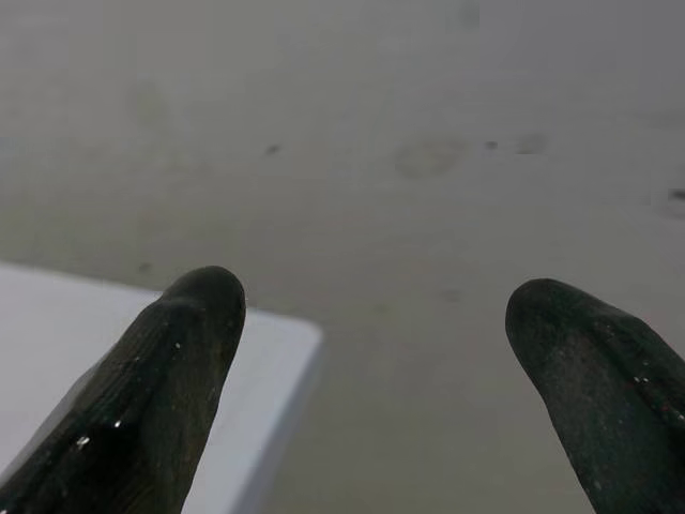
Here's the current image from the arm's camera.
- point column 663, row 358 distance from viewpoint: 6.6 cm.
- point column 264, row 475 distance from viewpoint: 22.7 cm.
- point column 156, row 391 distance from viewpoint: 6.1 cm.
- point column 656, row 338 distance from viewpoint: 7.0 cm.
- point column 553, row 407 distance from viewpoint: 8.6 cm.
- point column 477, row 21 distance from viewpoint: 42.0 cm.
